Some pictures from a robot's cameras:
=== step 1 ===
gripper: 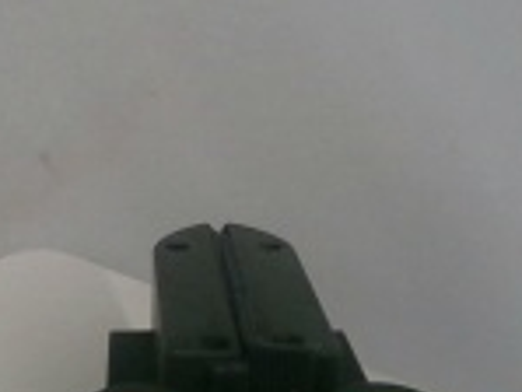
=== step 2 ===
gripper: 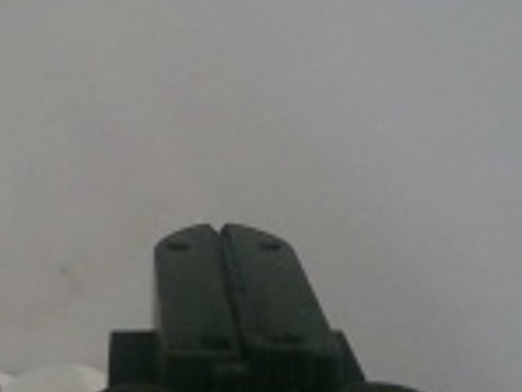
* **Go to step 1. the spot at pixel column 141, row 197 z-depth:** 17.3 cm
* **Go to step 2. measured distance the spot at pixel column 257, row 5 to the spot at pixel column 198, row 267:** 16.1 cm
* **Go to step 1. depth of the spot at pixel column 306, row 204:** 18.0 cm
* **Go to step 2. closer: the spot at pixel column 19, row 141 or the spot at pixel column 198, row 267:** the spot at pixel column 198, row 267
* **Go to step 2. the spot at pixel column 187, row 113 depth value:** 21.4 cm
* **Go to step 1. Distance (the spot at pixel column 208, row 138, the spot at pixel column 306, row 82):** 2.9 cm
